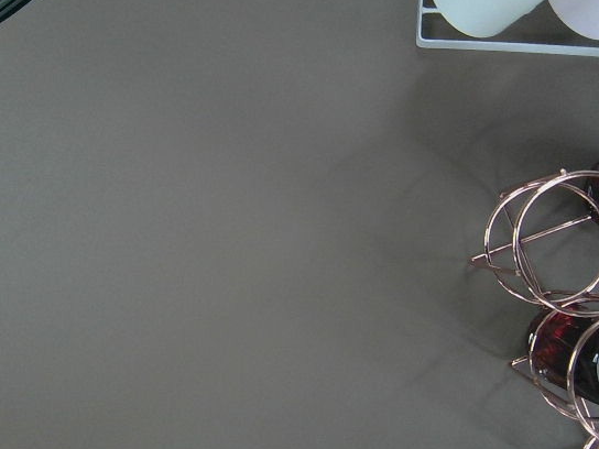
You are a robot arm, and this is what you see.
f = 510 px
1. Tell me the distance between the camera and the spot at pixel (328, 85). I need it in inches.
roughly 17.3 in
2. Camera distance of the spot at pixel (380, 52) in inches?
roughly 17.3 in
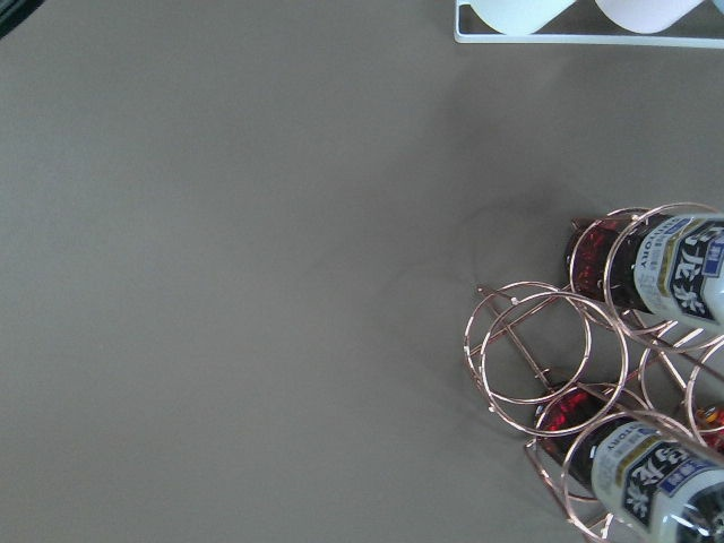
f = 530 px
3. Tell me the distance between the camera and the spot at pixel (296, 509). I need it in inches.
roughly 17.2 in
4. Camera distance of the spot at pixel (394, 405) in inches?
roughly 16.7 in
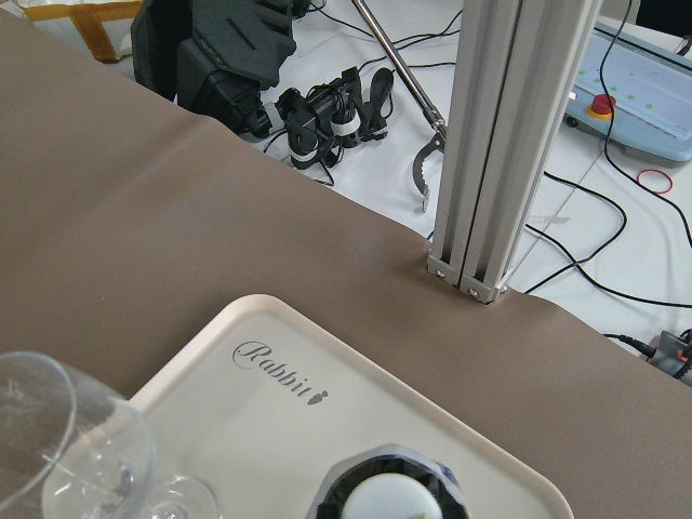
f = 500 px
5. Tell me the distance between the camera and the spot at pixel (325, 130). I need it in inches.
roughly 25.0 in
6. Camera distance of the spot at pixel (254, 482) in inches?
roughly 13.8 in
